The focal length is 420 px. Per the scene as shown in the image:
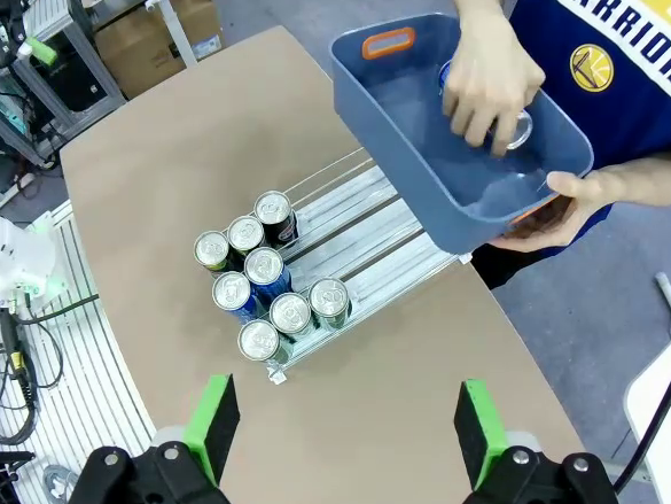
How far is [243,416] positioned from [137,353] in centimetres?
21.8

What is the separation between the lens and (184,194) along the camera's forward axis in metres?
0.733

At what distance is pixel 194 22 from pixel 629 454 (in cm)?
276.5

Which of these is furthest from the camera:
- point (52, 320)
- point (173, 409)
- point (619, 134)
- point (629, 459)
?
point (629, 459)

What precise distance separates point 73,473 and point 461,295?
879mm

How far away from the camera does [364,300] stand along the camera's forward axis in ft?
2.142

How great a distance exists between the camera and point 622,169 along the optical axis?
425mm

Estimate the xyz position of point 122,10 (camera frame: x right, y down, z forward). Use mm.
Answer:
(-1068, -1229, 1645)

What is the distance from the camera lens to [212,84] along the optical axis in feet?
2.677

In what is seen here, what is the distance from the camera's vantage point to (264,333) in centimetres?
50.5

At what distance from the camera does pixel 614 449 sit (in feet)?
4.353

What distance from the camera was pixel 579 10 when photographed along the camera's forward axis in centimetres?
39.6

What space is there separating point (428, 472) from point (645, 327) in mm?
1574

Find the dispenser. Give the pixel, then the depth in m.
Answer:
(367, 221), 0.696 m

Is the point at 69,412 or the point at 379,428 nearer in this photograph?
the point at 379,428

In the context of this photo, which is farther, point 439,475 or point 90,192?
point 90,192

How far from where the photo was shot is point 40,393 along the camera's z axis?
74.1 centimetres

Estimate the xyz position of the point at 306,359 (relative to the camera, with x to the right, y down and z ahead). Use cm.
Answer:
(-4.5, 16.8, 63.2)
